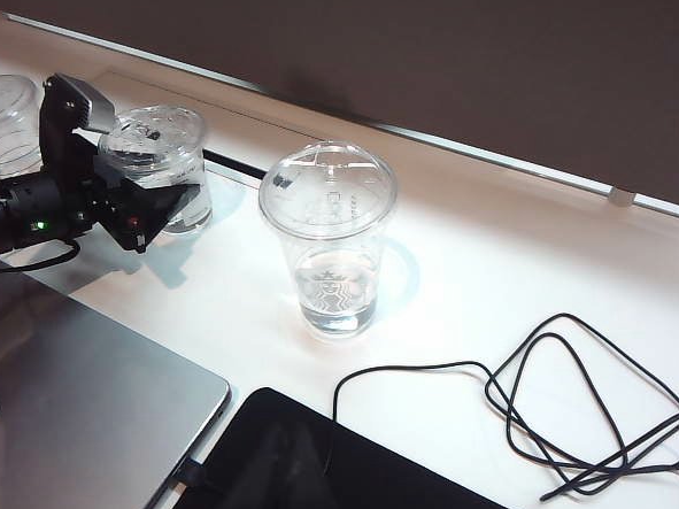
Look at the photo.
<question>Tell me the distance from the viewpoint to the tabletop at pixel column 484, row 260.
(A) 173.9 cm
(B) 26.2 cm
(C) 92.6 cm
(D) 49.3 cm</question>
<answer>(D) 49.3 cm</answer>
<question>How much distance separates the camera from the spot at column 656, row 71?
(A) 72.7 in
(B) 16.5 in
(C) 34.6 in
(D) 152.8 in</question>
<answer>(B) 16.5 in</answer>
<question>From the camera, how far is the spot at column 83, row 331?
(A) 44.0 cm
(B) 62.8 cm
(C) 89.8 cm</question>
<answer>(A) 44.0 cm</answer>
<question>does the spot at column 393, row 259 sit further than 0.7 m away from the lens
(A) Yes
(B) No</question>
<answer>(B) No</answer>
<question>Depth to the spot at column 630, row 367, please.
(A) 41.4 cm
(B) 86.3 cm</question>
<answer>(A) 41.4 cm</answer>
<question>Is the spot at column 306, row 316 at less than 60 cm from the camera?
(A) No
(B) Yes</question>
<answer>(B) Yes</answer>
